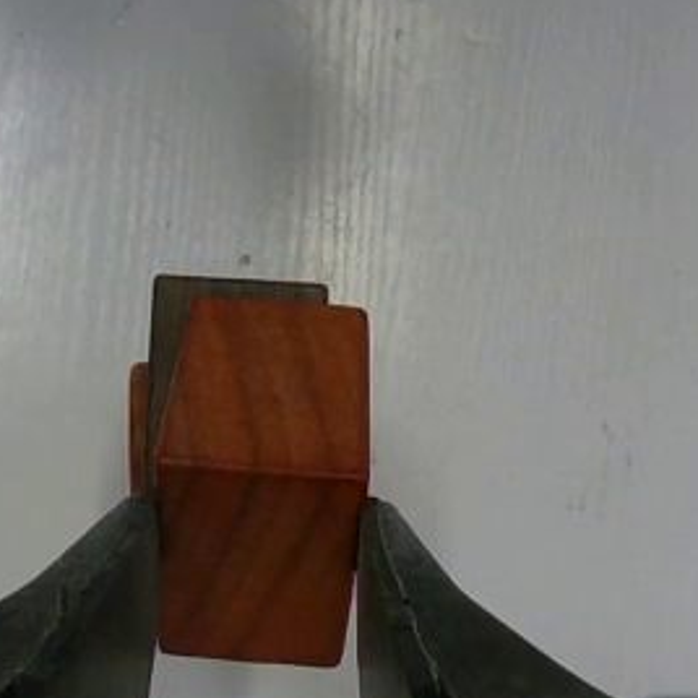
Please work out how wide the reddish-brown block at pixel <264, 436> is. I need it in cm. 2.8 cm wide.
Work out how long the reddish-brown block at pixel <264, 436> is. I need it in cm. Approximately 5.7 cm.
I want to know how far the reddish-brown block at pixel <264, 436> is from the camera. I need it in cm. Estimated at 14.2 cm.
